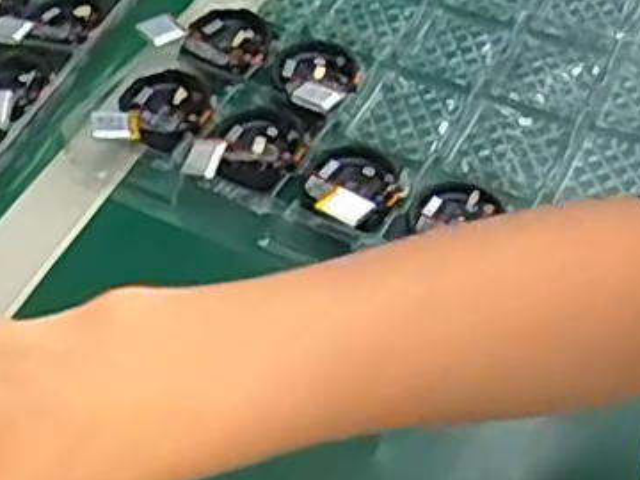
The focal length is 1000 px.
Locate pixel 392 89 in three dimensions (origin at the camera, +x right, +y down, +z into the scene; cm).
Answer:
(4.1, -8.6, 56.7)

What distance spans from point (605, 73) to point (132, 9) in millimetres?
287

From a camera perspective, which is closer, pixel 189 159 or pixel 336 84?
pixel 189 159

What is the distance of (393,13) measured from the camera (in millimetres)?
613

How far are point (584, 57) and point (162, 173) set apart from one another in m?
0.257

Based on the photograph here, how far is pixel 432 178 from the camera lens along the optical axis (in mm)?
507

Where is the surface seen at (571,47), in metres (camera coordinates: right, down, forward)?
(0.151, -0.116, 0.589)

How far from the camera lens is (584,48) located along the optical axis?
23.16 inches

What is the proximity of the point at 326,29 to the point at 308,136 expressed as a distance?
0.114 metres

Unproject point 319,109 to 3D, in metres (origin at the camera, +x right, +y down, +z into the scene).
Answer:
(0.000, -0.069, 0.526)

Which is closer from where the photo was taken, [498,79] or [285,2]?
[498,79]

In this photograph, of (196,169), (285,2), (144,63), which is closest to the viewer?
(196,169)

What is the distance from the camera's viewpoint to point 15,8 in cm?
62.8

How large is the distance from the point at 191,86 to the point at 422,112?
0.129 meters

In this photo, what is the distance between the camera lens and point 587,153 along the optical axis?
0.528m

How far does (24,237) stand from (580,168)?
287 millimetres

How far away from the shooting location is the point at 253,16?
1.949 feet

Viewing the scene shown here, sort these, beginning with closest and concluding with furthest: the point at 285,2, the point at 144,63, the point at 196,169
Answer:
the point at 196,169 < the point at 144,63 < the point at 285,2

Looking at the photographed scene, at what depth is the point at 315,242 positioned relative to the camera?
48.0 centimetres

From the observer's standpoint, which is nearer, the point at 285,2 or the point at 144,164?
the point at 144,164

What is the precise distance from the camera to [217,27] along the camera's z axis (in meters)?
0.587

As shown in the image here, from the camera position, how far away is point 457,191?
1.651 feet

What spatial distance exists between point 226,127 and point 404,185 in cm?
10.2
